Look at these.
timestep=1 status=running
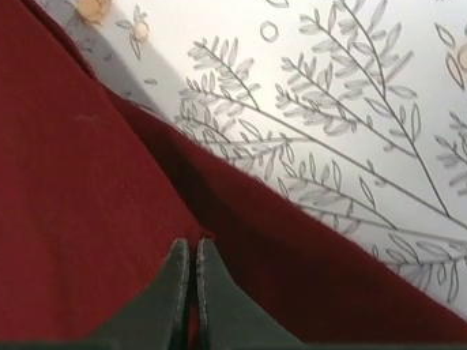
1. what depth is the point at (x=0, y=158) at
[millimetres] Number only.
223
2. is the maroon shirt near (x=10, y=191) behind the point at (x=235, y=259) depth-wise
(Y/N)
Y
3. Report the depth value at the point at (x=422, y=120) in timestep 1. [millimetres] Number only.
152
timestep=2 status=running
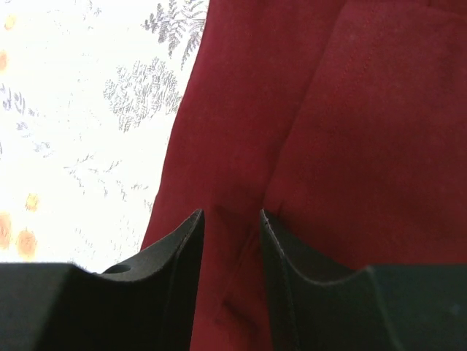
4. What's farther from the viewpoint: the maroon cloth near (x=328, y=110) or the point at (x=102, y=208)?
point at (x=102, y=208)
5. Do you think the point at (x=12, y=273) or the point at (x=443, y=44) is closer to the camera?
point at (x=12, y=273)
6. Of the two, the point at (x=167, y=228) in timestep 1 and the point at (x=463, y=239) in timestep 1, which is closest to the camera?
point at (x=463, y=239) in timestep 1
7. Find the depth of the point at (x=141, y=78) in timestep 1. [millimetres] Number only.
204
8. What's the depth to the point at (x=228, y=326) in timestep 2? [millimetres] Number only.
165
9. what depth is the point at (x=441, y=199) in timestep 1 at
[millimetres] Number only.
150
